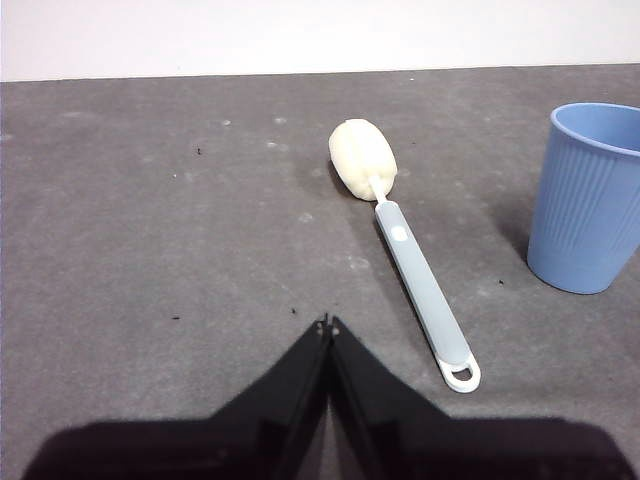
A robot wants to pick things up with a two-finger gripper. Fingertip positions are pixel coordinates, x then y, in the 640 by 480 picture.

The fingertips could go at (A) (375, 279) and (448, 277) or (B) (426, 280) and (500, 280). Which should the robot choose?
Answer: A

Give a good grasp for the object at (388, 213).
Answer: [[386, 289], [444, 283]]

